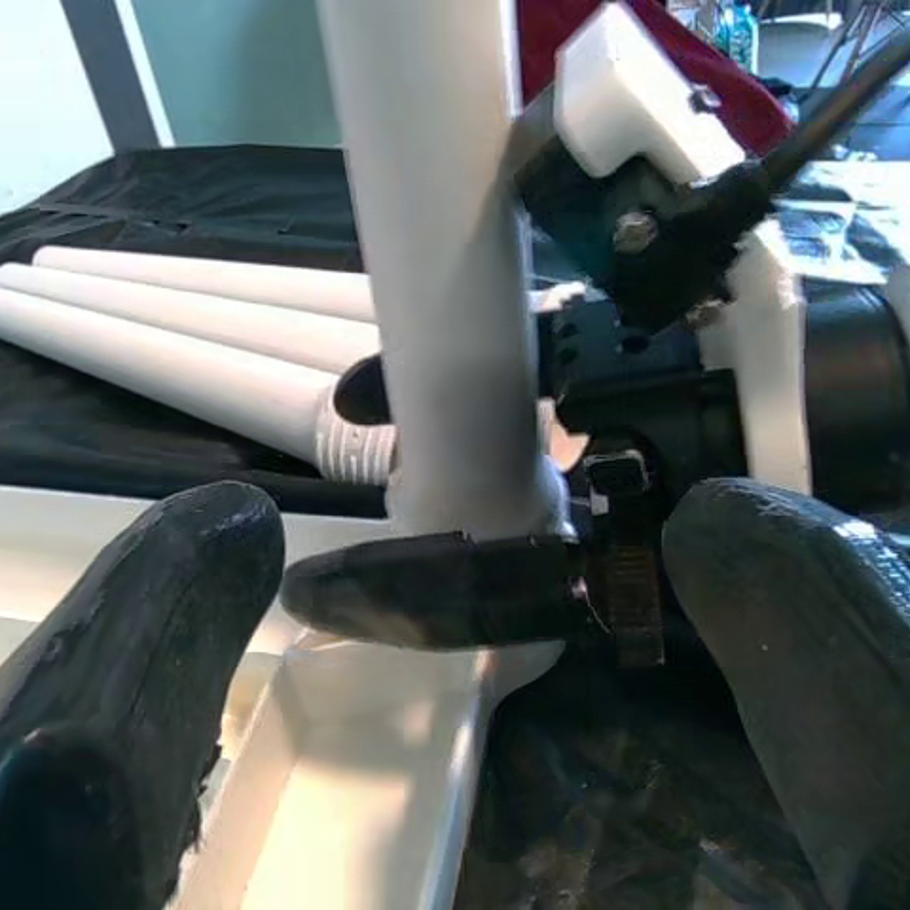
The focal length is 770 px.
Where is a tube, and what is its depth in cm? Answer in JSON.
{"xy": [423, 71], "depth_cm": 14.7}
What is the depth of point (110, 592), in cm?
6.9
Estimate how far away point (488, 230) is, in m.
0.162
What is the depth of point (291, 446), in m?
0.311
